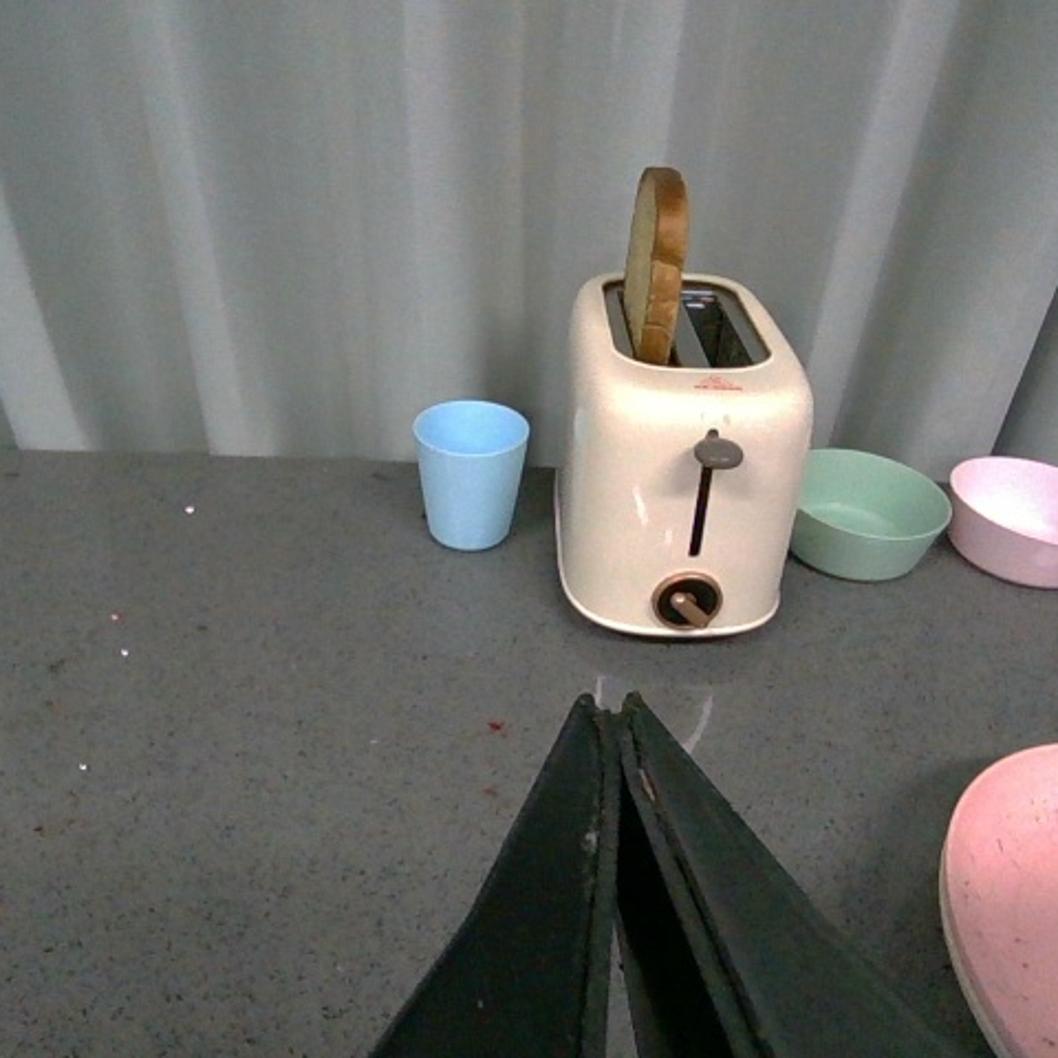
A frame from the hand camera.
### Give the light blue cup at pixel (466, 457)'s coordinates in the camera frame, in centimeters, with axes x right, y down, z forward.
[-3.3, -5.4, 56.9]

